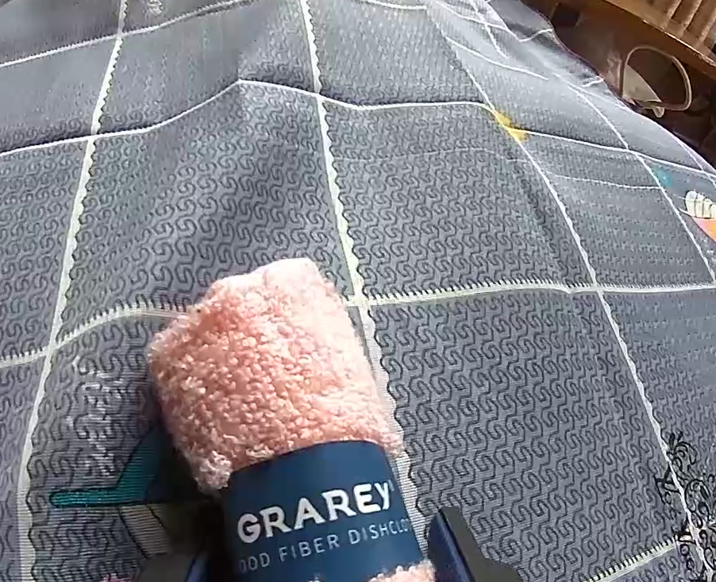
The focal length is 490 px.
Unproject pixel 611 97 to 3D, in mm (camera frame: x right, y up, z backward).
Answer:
(276, 225, -457)

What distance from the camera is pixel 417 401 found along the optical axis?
5.50 inches

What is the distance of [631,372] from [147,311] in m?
0.17

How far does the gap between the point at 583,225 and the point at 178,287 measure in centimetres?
17.5

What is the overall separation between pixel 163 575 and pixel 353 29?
0.26 metres

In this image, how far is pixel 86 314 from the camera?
0.13m

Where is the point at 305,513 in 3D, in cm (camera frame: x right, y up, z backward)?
(-1.0, -4.1, -8.4)

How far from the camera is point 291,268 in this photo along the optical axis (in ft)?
0.38

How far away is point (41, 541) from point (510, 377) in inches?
5.81

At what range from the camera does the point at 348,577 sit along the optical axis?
0.259 feet

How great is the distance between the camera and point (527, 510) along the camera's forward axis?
0.413 feet

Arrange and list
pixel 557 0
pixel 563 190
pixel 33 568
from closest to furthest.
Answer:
pixel 33 568
pixel 563 190
pixel 557 0

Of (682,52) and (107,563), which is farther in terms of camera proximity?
(682,52)

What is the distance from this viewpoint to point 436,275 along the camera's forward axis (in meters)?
0.17

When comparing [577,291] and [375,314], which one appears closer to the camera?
[375,314]

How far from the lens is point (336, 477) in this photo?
88 mm

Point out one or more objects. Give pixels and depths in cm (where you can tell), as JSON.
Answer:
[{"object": "rolled pink dishcloth", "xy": [302, 468], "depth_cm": 8.8}, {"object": "wooden side shelf", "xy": [611, 0]}, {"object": "grey checked bedspread", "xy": [492, 310], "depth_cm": 16.6}]

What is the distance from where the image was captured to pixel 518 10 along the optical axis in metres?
0.53
